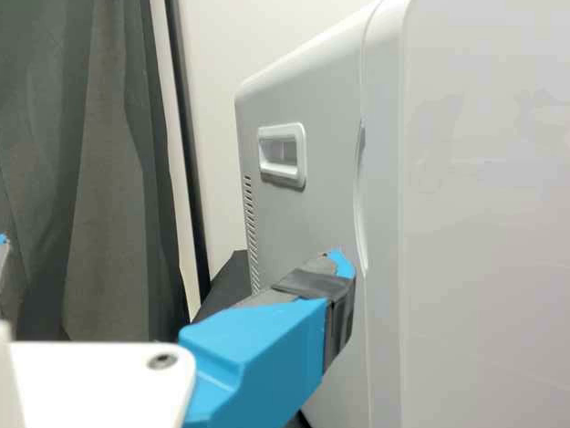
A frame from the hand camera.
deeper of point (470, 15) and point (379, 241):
point (379, 241)
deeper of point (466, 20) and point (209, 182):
point (209, 182)
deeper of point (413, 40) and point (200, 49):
point (200, 49)
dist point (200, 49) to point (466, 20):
1421 mm
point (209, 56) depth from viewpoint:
1470 mm
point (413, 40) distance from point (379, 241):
107 mm
